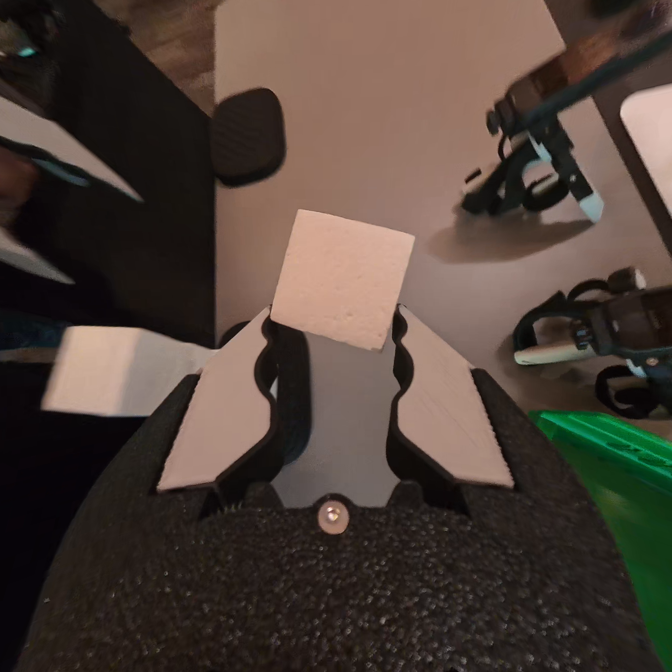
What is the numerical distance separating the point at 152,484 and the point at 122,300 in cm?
33.0

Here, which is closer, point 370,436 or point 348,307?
point 348,307

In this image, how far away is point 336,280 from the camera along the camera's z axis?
0.370 ft

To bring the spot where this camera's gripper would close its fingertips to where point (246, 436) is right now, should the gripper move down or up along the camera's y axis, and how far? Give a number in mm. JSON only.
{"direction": "down", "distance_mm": 39}

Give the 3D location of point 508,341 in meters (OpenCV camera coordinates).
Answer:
(0.200, 0.006, 0.327)

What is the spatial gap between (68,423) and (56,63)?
14.93 inches

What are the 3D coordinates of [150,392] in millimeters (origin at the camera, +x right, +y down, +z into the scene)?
(-113, 34, 171)

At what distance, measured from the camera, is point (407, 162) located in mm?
414

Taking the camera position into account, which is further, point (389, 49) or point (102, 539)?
point (389, 49)

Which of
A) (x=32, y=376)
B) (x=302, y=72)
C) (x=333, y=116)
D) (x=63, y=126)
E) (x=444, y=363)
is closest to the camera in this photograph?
(x=444, y=363)

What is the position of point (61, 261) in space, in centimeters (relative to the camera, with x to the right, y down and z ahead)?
(-26.3, -7.1, 27.1)

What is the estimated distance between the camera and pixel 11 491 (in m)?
0.20

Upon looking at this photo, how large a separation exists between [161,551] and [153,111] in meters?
0.56

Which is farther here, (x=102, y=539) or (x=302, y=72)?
(x=302, y=72)

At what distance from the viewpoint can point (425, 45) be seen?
0.46m

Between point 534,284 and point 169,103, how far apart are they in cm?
58.7

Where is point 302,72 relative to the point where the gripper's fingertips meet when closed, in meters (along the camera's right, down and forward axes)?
(-0.060, -0.455, 0.349)

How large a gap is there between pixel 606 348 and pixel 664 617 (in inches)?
10.09

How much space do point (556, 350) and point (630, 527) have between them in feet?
0.58

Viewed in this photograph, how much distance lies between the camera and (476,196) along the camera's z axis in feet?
1.10

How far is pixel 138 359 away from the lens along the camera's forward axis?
0.16m

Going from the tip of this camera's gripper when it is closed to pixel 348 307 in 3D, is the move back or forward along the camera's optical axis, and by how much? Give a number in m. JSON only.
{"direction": "back", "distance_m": 0.041}

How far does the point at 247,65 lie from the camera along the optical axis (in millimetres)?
534

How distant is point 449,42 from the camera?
1.492 ft

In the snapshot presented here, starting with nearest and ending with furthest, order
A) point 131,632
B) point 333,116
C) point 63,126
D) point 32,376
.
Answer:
1. point 131,632
2. point 32,376
3. point 63,126
4. point 333,116

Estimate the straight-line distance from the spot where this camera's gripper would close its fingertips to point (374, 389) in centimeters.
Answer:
21.0

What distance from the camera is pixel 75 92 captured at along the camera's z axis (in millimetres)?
312
